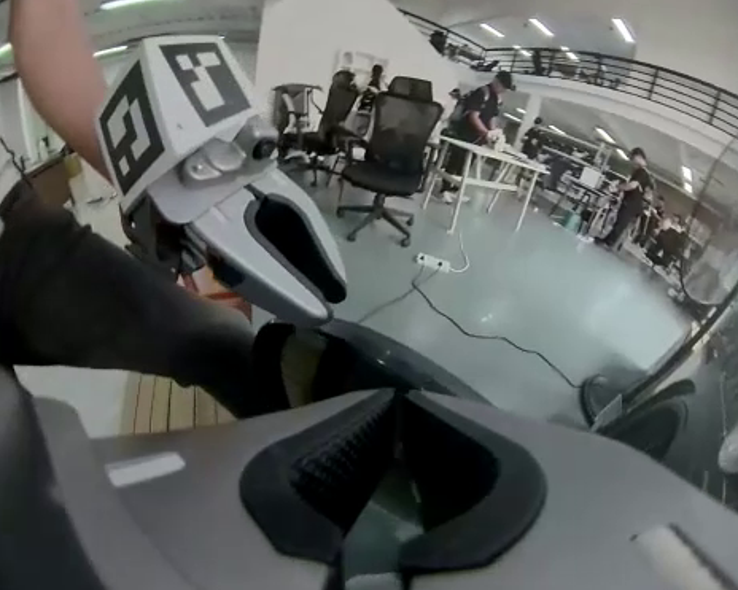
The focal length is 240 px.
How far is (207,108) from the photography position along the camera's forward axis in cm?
9.2

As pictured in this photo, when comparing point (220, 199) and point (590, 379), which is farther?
point (590, 379)

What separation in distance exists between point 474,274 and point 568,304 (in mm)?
756

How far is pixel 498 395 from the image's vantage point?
877mm

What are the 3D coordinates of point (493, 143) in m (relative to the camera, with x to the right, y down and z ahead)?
(1.149, -1.421, 1.809)

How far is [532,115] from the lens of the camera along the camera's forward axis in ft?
10.891

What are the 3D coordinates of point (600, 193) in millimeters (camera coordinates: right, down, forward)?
(3093, -1336, 2182)

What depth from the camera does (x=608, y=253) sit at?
7.528 feet

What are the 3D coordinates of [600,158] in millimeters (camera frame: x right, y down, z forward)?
(4056, -2390, 2683)

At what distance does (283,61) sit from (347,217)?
10.028ft

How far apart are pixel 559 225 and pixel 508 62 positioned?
150.69 inches

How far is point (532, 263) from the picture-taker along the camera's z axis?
173.2cm

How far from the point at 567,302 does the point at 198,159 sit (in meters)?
1.980

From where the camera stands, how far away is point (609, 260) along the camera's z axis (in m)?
2.136

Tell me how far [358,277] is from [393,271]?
22.3 cm

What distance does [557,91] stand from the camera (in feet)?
9.007

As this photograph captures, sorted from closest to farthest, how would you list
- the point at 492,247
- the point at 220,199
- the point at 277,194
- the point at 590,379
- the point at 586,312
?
the point at 220,199, the point at 277,194, the point at 590,379, the point at 586,312, the point at 492,247

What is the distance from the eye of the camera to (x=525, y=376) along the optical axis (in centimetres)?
94.7

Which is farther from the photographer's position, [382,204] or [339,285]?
[382,204]

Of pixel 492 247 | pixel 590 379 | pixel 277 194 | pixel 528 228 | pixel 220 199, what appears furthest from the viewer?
pixel 528 228

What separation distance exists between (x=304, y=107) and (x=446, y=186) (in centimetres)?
221.5

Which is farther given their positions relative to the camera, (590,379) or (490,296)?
(490,296)

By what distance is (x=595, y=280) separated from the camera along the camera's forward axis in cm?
169.3
